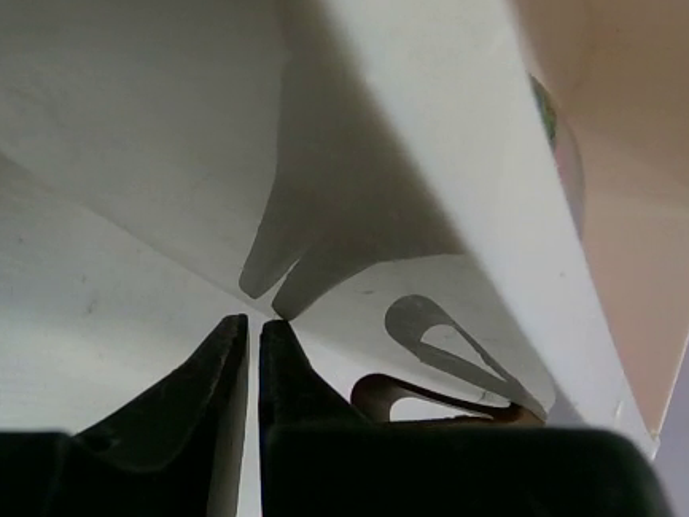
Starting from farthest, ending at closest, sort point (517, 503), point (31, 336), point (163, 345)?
1. point (163, 345)
2. point (31, 336)
3. point (517, 503)

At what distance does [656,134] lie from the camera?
0.240 m

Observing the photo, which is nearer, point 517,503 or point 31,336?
point 517,503

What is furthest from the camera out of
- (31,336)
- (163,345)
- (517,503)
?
(163,345)

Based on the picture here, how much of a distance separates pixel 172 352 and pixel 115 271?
4.4 cm

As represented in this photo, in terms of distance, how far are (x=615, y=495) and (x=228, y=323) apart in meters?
0.107

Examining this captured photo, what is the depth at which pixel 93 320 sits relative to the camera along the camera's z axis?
195 mm

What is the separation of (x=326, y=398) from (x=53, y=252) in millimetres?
122

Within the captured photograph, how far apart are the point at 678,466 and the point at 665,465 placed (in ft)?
0.038

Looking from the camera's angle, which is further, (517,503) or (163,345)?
(163,345)

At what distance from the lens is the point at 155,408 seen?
8.7cm

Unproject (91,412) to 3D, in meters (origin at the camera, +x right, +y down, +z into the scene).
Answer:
(-0.085, 0.052, 0.202)

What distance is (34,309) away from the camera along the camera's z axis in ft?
0.581

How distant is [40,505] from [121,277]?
180mm

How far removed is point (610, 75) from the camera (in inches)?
9.66

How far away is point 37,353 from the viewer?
0.180 metres

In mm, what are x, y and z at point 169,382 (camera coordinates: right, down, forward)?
(-28, 20, 99)

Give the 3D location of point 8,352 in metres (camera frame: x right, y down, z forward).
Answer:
(-0.098, 0.027, 0.173)

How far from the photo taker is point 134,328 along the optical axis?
8.28 inches

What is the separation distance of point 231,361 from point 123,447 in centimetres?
4.2

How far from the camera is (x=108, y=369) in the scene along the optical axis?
0.205 meters

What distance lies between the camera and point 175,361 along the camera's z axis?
230 mm
